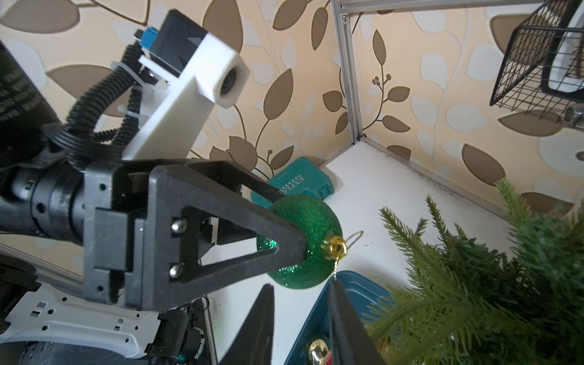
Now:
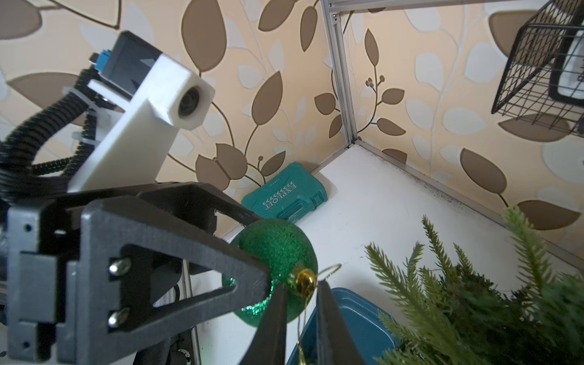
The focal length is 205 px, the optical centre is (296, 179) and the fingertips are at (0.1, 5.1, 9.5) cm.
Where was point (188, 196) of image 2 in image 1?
[218, 171]
